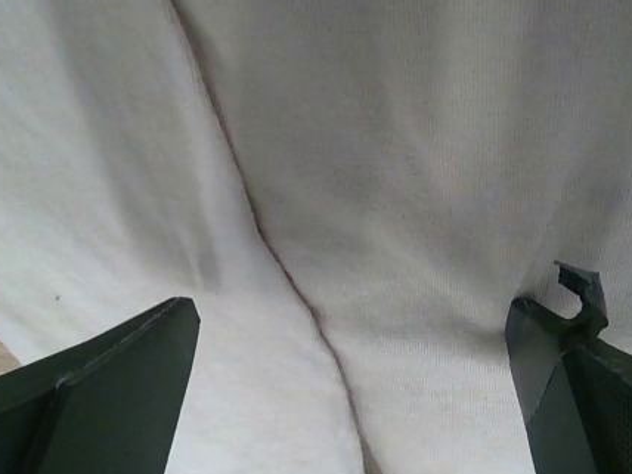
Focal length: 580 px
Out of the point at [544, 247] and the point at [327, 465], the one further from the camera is the point at [327, 465].
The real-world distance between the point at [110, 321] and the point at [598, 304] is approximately 5.6 inches.
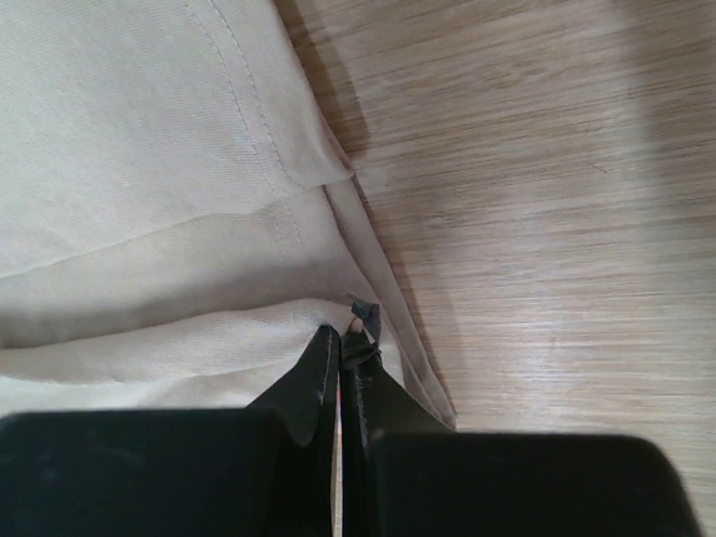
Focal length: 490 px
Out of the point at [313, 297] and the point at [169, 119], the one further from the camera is the point at [313, 297].
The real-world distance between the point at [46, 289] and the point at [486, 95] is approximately 7.6 inches.
